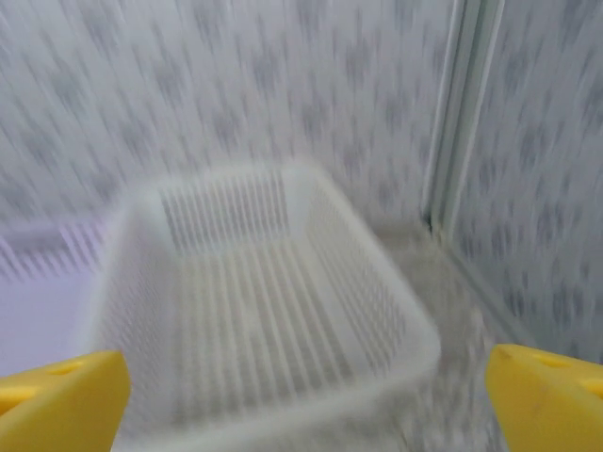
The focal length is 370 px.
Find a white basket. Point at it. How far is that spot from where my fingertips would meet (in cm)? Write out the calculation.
Where the fingertips would meet: pixel (306, 365), depth ≈ 9.3 cm
White basket: pixel (256, 308), depth ≈ 42.9 cm
Ahead = object depth − fingertip depth = 42.9 − 9.3 = 33.6 cm
Right of the fingertips ≈ -5.5 cm
Down from the fingertips ≈ 6.0 cm
Total distance = √(ahead² + right² + down²) = √(33.6² + (-5.5)² + 6.0²) = 34.6 cm
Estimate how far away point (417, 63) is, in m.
0.475
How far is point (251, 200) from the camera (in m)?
0.513
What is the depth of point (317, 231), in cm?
48.6
